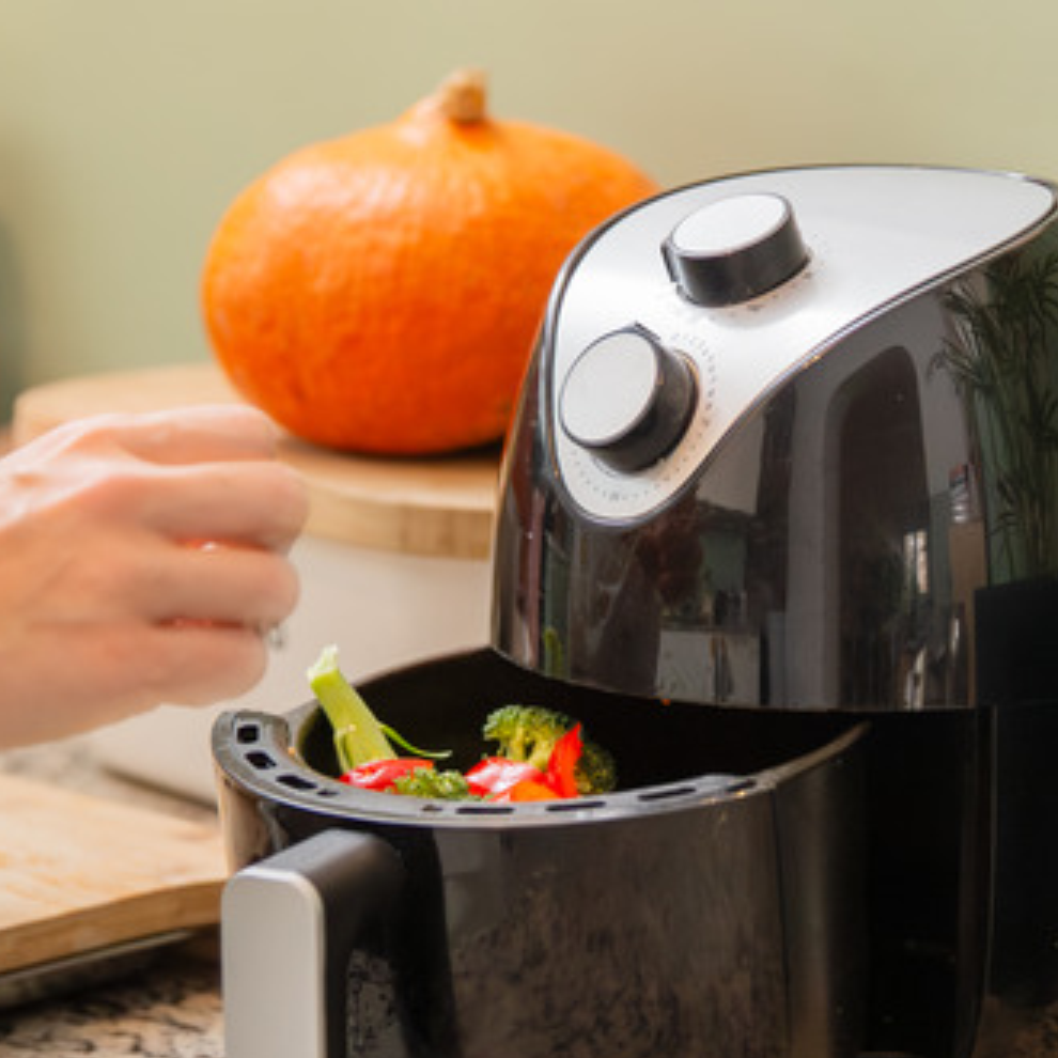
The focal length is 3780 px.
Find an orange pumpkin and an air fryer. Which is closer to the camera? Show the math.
Orange pumpkin: pixel (405, 274), depth ≈ 147.5 cm
Air fryer: pixel (771, 716), depth ≈ 119.1 cm
Depths: 119.1 < 147.5
Answer: air fryer
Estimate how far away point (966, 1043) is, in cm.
115.1
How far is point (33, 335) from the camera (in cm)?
199.3
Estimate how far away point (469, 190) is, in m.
1.472
